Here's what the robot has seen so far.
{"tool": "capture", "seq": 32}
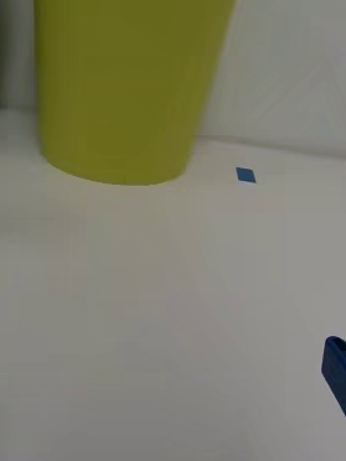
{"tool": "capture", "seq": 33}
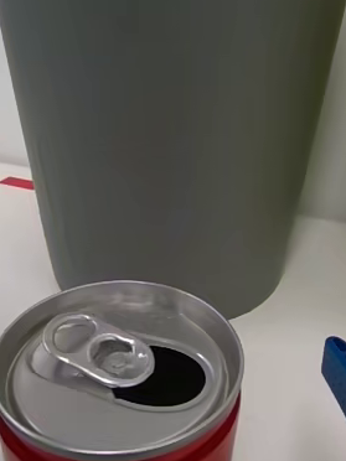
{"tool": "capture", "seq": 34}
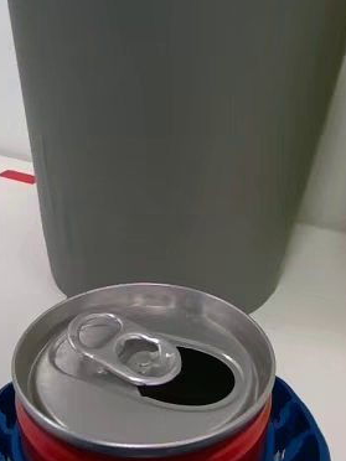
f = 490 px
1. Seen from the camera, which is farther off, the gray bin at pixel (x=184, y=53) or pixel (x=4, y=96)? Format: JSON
{"result": "pixel (x=4, y=96)"}
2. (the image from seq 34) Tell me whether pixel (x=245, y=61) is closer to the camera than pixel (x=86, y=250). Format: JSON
{"result": true}
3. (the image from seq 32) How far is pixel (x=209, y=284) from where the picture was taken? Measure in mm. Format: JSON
{"result_mm": 342}
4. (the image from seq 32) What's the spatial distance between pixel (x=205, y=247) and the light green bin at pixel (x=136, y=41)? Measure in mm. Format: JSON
{"result_mm": 175}
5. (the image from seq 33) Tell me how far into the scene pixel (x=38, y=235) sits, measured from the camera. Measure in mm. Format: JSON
{"result_mm": 368}
